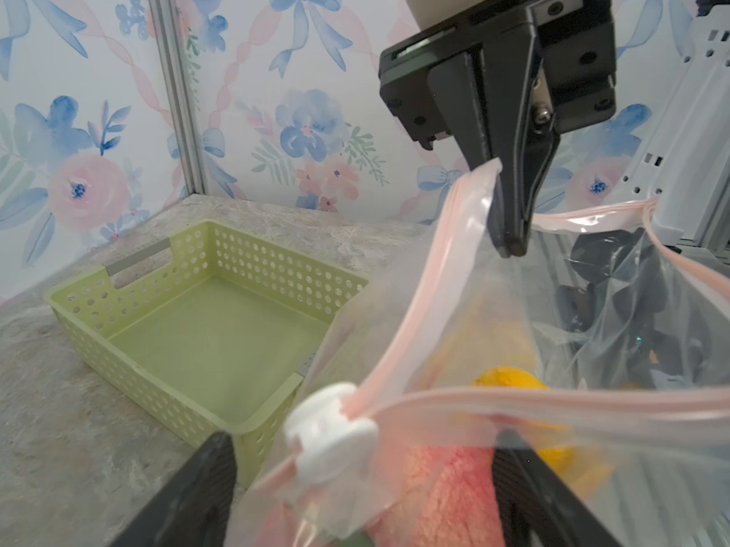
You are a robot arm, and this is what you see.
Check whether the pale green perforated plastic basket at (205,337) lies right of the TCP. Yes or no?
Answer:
no
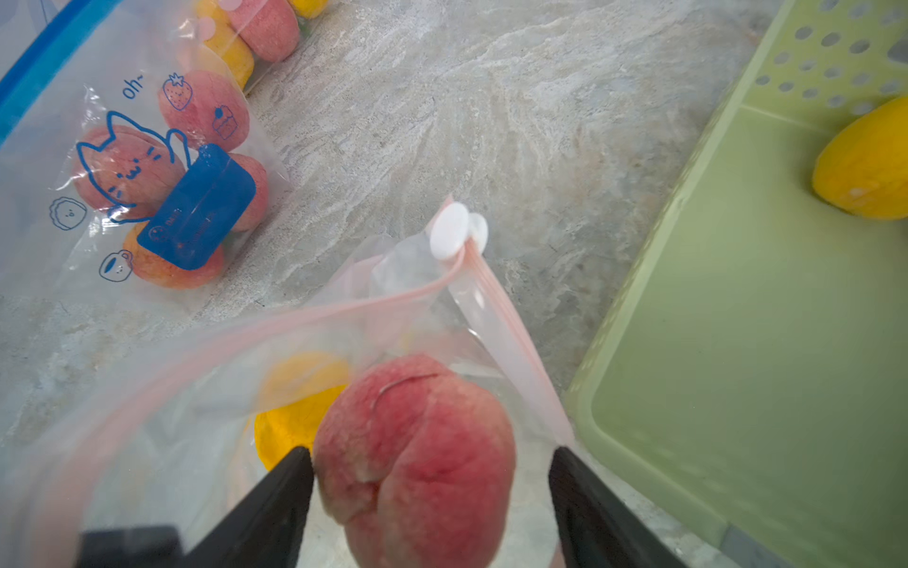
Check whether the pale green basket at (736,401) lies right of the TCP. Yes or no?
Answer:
yes
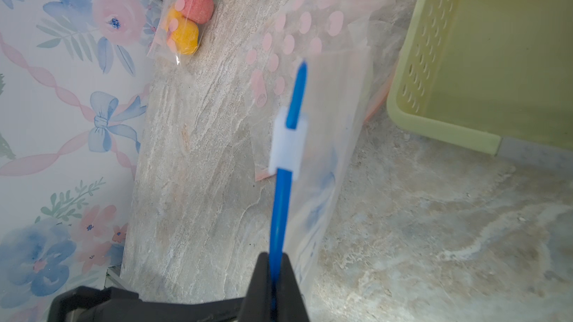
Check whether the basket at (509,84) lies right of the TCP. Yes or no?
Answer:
yes
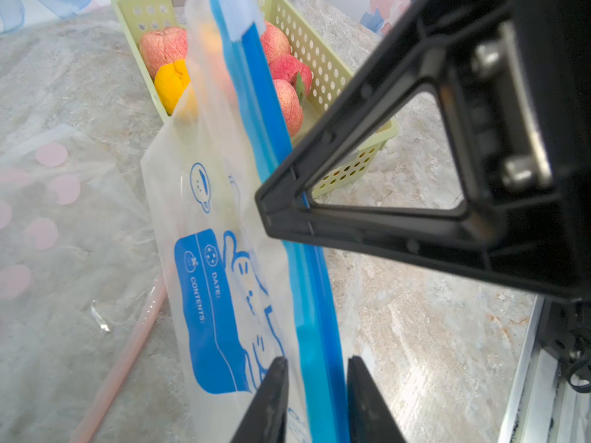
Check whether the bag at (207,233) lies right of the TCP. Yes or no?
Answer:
no
